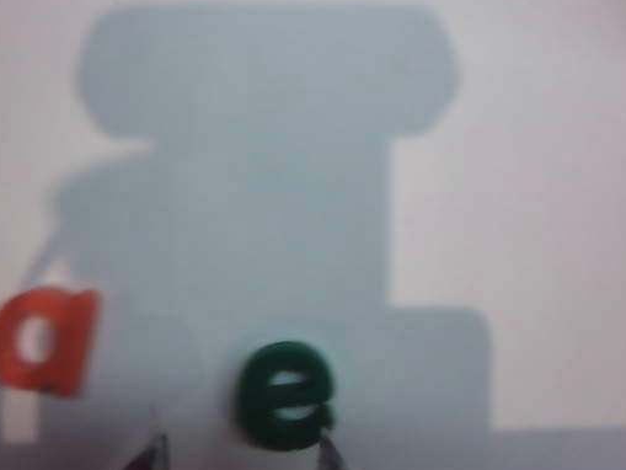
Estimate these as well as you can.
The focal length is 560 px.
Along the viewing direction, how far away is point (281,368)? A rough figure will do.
127 mm

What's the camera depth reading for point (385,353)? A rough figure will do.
134 mm

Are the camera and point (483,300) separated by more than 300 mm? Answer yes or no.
no

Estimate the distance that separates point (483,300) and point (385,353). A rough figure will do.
27 mm

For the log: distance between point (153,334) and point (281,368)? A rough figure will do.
31 mm

